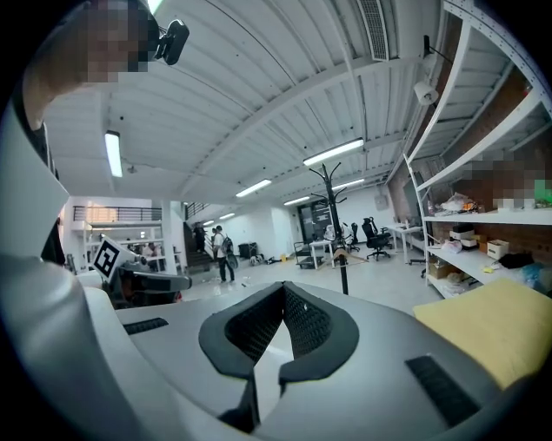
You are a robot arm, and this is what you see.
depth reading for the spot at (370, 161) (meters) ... 3.45
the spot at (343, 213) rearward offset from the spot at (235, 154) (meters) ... 3.01
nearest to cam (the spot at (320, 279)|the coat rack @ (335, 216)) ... coat rack @ (335, 216)
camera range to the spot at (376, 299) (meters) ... 1.46
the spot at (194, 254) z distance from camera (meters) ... 5.21
